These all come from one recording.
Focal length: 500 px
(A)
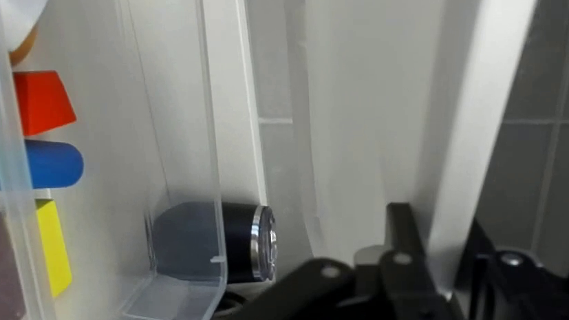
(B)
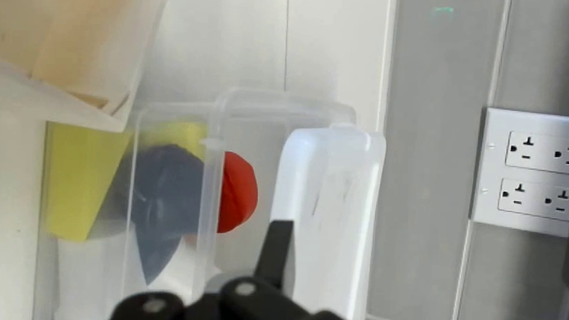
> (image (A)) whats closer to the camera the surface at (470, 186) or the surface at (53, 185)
The surface at (470, 186)
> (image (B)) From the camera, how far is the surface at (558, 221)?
444 millimeters
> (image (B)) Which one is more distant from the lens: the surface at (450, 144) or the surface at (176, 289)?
The surface at (450, 144)
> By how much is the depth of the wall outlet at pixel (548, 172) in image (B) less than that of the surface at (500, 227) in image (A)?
103 millimeters
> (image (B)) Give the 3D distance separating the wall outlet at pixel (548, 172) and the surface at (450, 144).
92 millimeters
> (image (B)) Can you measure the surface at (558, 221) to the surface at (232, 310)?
428 millimeters
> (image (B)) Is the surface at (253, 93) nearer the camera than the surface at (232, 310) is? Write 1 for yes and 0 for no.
0
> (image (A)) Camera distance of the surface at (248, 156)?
535 millimeters
